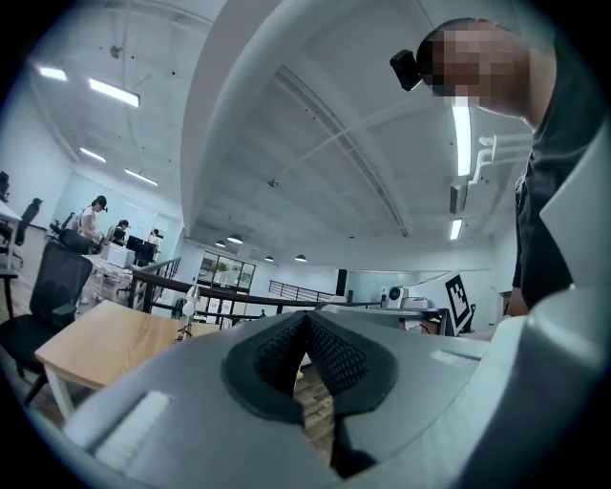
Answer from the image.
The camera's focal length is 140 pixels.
From the camera, how far is point 279,216? About 5.47 m.
Which is at a greater distance from the camera, point 345,226 or point 305,276? Point 305,276.
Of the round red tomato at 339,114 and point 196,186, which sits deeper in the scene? Not in view.
Could you check if the lamp at 188,310 is closer to the camera than 0.22 m? Nope.
